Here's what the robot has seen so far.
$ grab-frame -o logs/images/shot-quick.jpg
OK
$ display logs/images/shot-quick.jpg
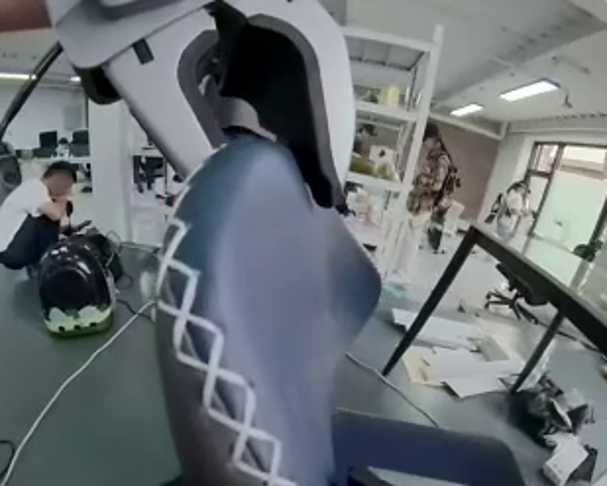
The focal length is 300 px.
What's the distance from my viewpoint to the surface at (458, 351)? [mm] 1484
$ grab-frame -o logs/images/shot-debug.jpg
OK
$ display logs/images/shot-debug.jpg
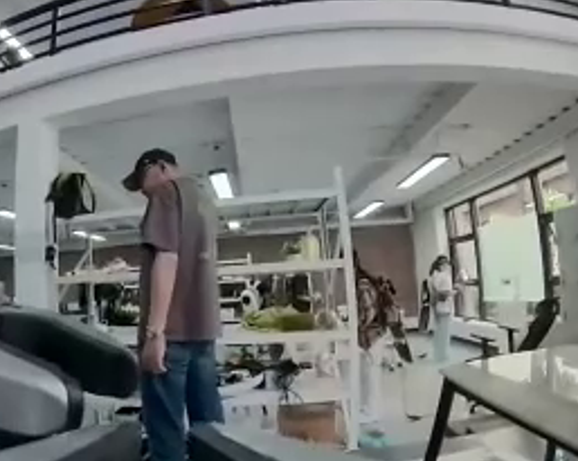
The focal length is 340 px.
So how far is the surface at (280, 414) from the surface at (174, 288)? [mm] 1516
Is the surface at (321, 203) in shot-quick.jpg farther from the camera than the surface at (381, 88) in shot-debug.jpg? no
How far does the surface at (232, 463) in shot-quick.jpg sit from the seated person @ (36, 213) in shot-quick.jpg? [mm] 1914
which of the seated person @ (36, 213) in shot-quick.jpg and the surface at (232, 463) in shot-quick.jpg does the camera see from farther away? seated person @ (36, 213) in shot-quick.jpg
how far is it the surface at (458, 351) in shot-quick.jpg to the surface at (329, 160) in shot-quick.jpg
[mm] 1707
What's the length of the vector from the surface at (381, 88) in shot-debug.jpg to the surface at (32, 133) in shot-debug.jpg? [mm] 2998
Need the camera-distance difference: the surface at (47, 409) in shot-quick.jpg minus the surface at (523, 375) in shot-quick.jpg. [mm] -467
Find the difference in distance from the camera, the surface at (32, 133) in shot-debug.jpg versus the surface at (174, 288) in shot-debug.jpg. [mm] 727
